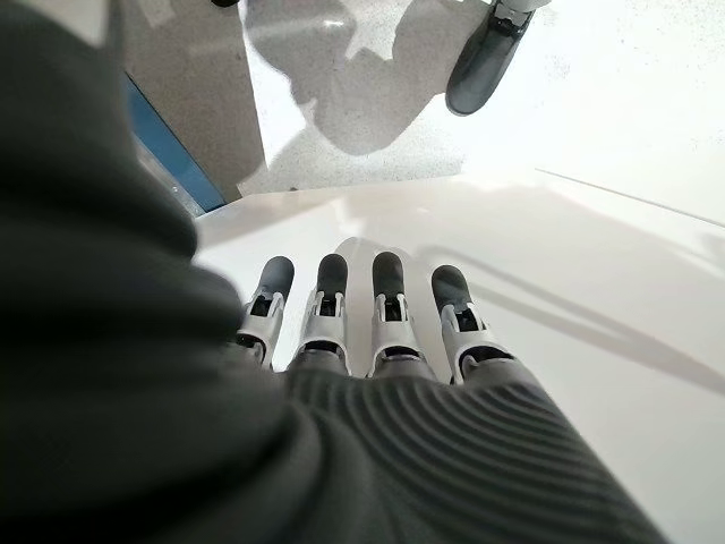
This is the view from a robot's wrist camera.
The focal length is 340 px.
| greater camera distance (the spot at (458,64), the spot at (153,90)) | the spot at (153,90) |
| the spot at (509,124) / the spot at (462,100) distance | 0.078 meters |
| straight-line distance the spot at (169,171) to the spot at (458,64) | 0.407 meters |
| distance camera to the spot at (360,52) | 0.484 meters |
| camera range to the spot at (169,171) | 0.359 meters |
